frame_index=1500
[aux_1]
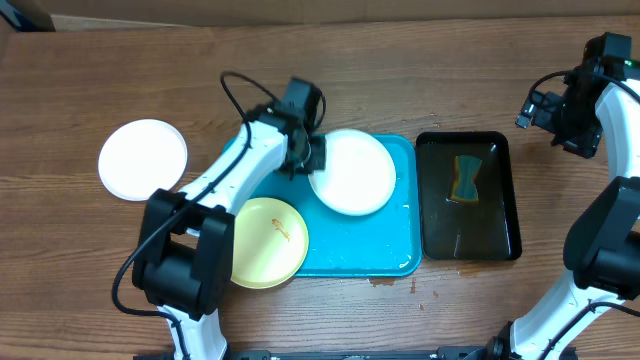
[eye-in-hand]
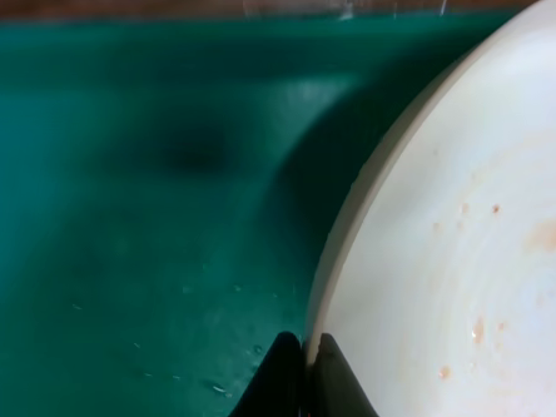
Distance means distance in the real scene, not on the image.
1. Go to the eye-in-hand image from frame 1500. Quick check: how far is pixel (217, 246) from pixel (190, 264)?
0.4 inches
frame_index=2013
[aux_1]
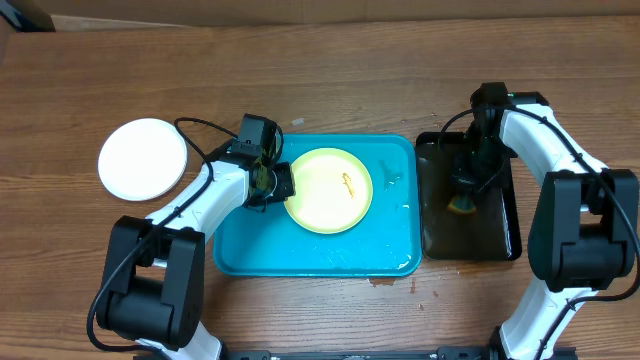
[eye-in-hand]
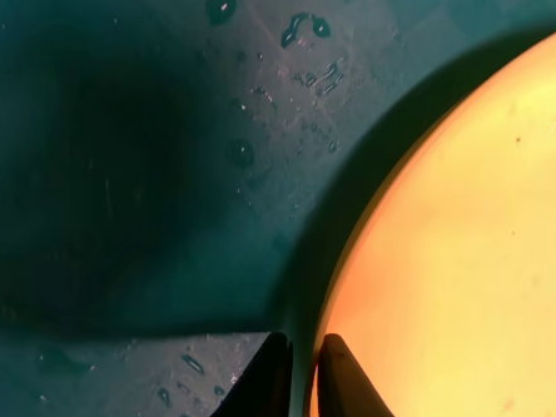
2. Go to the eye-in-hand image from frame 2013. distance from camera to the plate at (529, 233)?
4.4 inches
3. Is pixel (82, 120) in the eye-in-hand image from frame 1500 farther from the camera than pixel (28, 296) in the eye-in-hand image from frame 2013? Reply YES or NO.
YES
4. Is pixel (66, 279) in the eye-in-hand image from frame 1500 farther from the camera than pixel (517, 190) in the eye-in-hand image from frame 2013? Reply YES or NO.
YES
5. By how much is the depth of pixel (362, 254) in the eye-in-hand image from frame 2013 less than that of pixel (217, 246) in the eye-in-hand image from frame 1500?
1.5 inches
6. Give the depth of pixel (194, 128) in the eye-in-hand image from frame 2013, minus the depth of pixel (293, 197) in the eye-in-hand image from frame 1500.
-1.9 inches
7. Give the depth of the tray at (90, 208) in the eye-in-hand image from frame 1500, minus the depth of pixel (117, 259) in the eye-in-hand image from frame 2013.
1.5 inches
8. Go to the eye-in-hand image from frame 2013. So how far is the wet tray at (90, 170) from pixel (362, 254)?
2.6 inches
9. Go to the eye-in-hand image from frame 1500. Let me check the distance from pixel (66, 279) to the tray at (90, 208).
1.0 inches
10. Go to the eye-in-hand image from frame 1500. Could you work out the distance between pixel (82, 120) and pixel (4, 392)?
3.9 inches
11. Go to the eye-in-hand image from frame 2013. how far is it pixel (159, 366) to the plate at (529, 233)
4.2 inches
